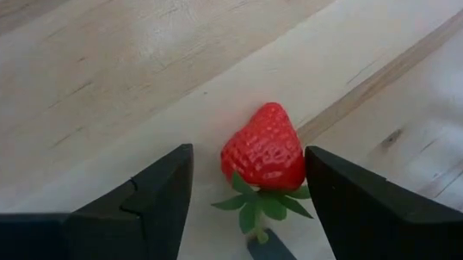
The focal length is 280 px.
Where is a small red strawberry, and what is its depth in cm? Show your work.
Position in the image: (261, 156)
Edges: (235, 133), (281, 220)
Size in pixels = √((281 - 235)² + (220 - 133)²) = 98 px
Physical size ≈ 3.7 cm
Distance from the camera = focal length · physical size / size in pixels = 280 · 3.7 / 98 = 10.6 cm
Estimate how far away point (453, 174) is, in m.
0.215
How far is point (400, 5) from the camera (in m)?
0.139
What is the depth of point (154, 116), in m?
0.104
